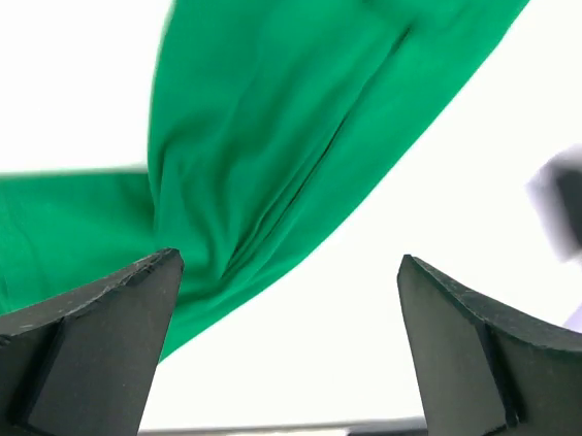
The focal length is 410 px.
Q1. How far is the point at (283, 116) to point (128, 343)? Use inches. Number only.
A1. 8.2

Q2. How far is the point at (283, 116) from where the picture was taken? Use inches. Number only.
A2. 11.3

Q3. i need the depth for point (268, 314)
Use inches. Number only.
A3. 15.5

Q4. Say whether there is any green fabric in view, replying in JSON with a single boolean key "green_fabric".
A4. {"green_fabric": true}

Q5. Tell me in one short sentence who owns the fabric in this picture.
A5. The photo doesn't show who owns the fabric.

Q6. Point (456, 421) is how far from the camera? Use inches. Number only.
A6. 3.6

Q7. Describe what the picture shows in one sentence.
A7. A piece of creased green fabric lies on a white surface, with two dark gripper fingers reaching in from the bottom corners and a blurry dark object at the right edge.

